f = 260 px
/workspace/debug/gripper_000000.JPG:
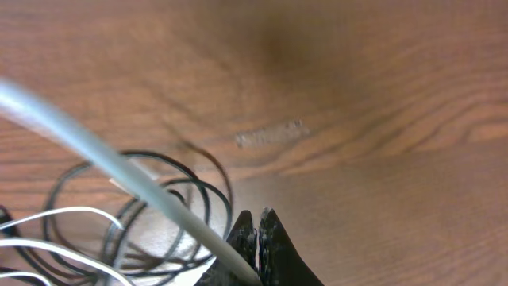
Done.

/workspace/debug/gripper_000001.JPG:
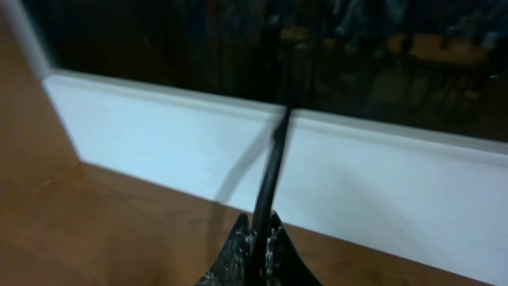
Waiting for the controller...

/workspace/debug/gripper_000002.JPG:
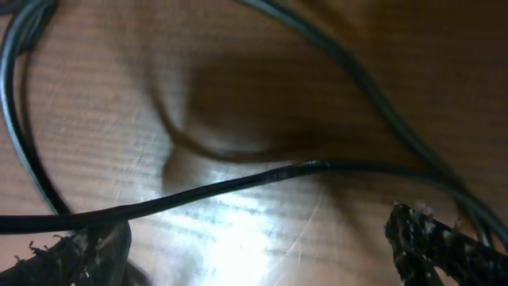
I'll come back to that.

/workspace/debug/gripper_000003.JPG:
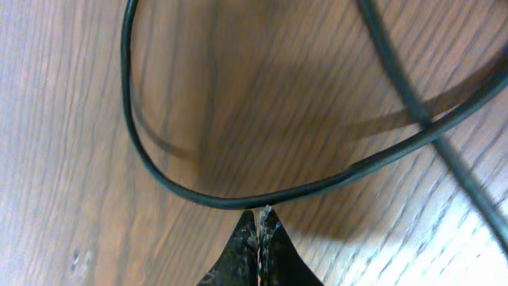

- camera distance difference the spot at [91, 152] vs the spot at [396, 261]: 6.2 cm
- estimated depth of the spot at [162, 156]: 14.0 cm
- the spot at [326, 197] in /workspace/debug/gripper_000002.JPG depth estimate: 11.1 cm
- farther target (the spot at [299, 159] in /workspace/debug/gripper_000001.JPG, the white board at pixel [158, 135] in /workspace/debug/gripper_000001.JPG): the white board at pixel [158, 135] in /workspace/debug/gripper_000001.JPG
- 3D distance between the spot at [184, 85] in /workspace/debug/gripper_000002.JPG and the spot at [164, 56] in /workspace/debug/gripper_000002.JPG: 1.4 cm
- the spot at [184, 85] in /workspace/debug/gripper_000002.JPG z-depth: 10.4 cm
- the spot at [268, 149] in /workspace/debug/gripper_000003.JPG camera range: 11.7 cm
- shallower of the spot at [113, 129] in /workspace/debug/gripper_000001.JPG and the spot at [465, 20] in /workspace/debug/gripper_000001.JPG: the spot at [465, 20] in /workspace/debug/gripper_000001.JPG
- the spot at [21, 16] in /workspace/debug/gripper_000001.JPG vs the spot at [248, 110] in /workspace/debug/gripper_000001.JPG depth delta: 12.2 cm
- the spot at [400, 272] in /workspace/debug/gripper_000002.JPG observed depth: 8.6 cm
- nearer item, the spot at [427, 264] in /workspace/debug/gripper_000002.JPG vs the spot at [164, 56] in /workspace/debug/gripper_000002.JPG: the spot at [427, 264] in /workspace/debug/gripper_000002.JPG
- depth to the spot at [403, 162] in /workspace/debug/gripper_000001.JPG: 57.1 cm
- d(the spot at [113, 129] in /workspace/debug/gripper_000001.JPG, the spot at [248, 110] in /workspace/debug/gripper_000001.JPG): 51.1 cm
